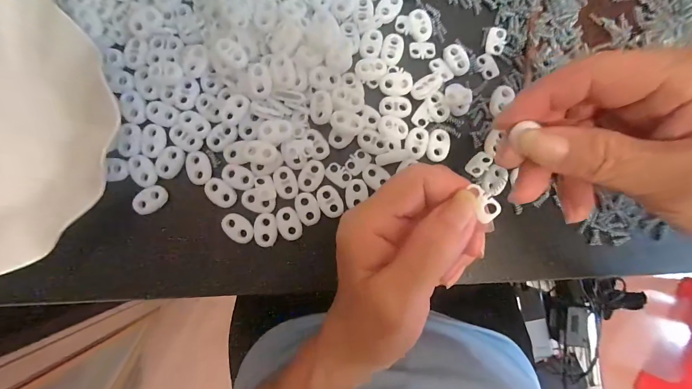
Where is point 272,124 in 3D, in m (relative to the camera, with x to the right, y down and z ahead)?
(-0.048, -0.046, 0.202)

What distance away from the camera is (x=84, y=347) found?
60.2cm

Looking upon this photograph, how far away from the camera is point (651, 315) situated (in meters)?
0.924

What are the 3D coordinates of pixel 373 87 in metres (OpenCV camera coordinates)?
(0.019, -0.075, 0.218)

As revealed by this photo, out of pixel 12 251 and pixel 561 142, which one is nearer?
pixel 561 142

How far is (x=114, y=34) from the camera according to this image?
20.7cm

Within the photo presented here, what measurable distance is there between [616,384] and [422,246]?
134.1cm

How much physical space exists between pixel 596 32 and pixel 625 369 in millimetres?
1242

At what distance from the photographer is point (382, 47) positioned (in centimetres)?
21.7

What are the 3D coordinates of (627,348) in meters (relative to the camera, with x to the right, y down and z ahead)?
(0.892, 0.489, 0.976)

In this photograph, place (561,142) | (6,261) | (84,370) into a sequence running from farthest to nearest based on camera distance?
1. (84,370)
2. (6,261)
3. (561,142)

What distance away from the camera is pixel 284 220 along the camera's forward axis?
0.677ft

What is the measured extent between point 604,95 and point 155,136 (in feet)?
0.816

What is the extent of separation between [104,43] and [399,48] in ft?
0.656

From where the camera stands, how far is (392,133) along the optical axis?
8.24 inches

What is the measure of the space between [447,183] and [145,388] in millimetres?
1207

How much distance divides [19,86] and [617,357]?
147.8 centimetres

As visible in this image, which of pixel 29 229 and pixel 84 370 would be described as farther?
pixel 84 370

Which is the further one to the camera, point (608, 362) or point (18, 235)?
point (608, 362)

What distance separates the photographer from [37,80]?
21.1cm

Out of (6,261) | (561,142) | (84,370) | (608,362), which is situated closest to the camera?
(561,142)

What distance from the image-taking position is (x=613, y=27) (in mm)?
224

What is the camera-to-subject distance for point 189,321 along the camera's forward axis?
1033 millimetres
